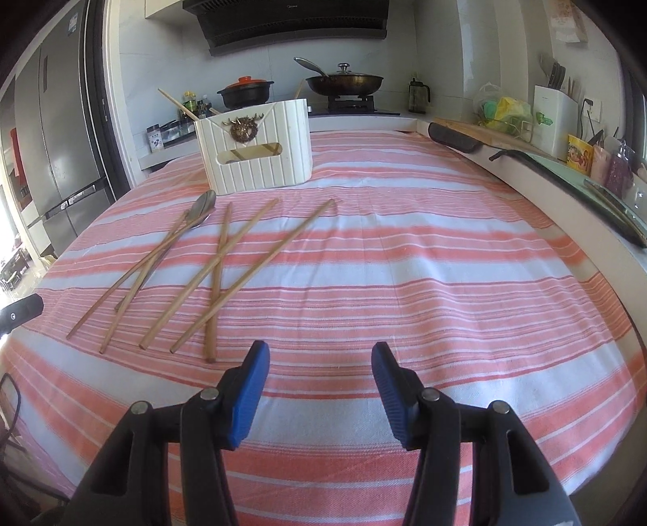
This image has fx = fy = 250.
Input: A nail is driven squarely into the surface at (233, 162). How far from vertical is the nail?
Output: About 85°
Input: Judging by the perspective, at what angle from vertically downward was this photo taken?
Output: About 51°
